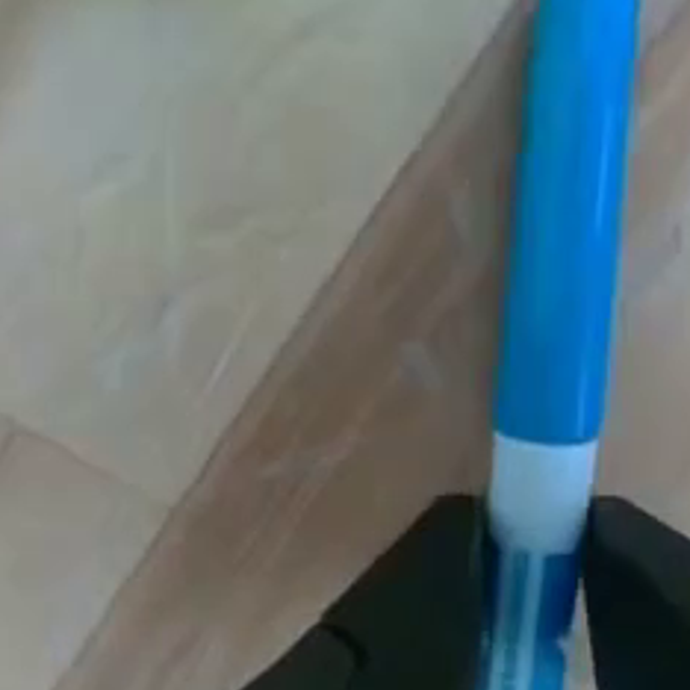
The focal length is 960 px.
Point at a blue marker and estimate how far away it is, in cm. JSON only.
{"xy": [570, 193], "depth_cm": 9.1}
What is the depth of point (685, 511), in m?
0.114
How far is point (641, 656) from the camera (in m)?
0.084
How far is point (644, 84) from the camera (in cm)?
10.2
